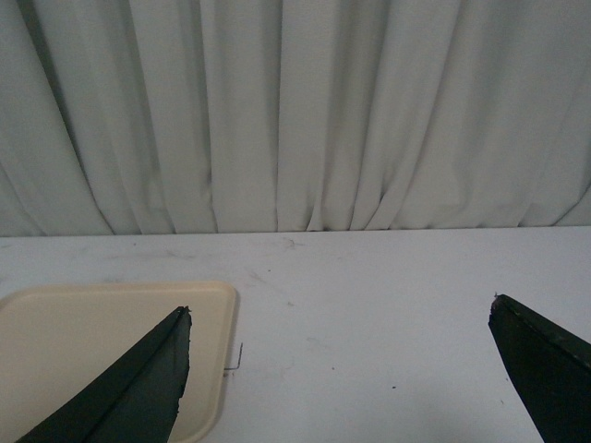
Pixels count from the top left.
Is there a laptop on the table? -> No, there is no laptop on the table.
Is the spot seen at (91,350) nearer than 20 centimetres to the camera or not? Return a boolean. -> false
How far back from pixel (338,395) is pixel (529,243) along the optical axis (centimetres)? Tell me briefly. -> Something like 23.3 centimetres.
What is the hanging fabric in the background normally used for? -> Blocking light or giving privacy
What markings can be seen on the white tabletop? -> It has faint grey smudges and a few small dark marks.
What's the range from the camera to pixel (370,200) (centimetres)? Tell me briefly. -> Its depth is about 57.9 centimetres.
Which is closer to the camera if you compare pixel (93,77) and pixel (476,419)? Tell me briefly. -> Going with pixel (476,419).
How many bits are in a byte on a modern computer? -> Eight bits
